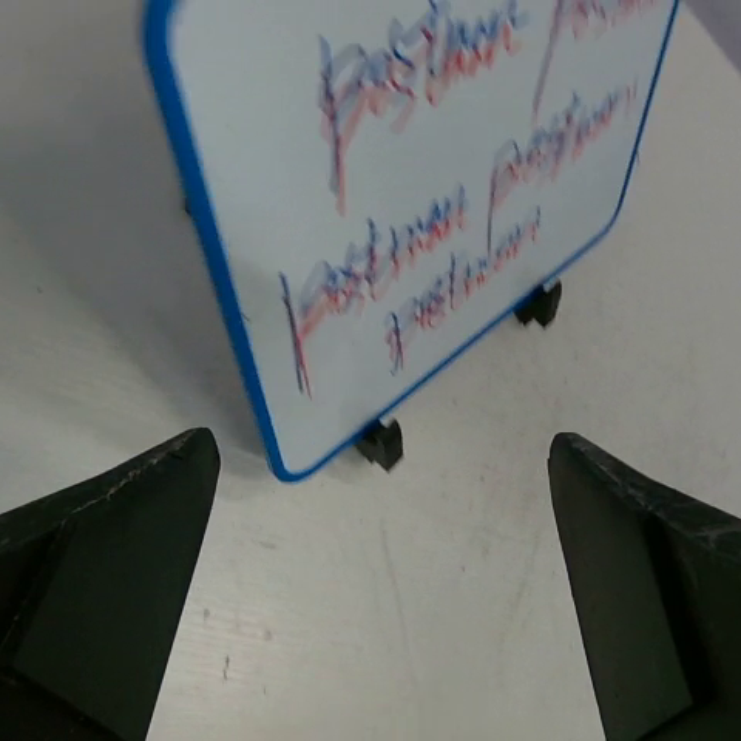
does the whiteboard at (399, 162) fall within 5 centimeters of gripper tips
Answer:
Nope
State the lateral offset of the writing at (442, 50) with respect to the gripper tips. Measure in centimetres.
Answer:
1.8 to the right
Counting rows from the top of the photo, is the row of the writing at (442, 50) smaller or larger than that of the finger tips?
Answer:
Smaller
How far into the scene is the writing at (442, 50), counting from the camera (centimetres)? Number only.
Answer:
20.7
